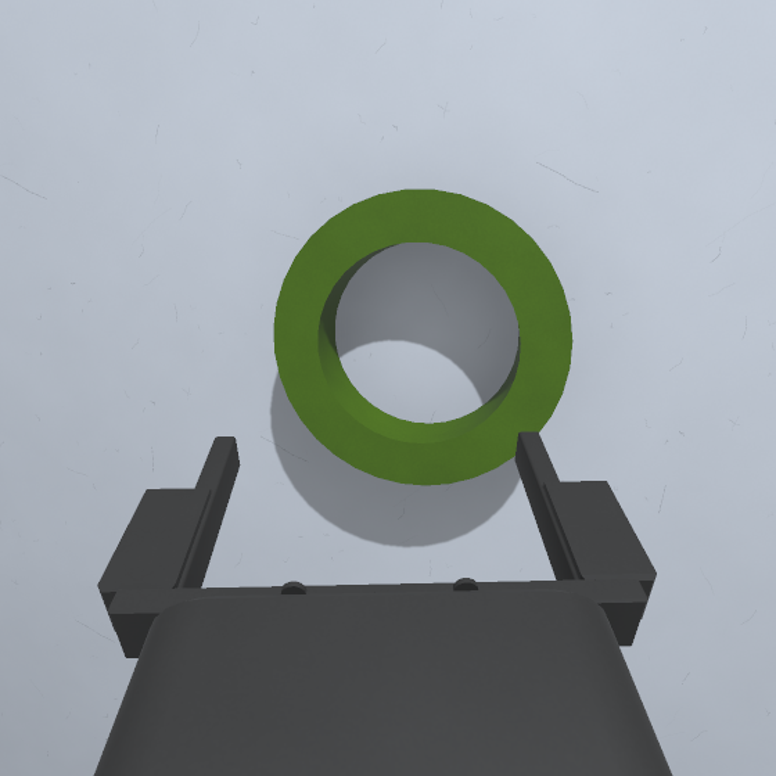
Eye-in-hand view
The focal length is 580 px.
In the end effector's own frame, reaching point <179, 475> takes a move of 9.6 centimetres left, 7.4 centimetres down and 8.0 centimetres forward.
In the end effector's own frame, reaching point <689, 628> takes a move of 13.4 centimetres right, 11.2 centimetres down and 1.8 centimetres forward.
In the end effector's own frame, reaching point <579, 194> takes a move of 7.5 centimetres right, 5.8 centimetres up and 7.6 centimetres forward.
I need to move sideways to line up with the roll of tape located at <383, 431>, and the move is 0.2 centimetres right.
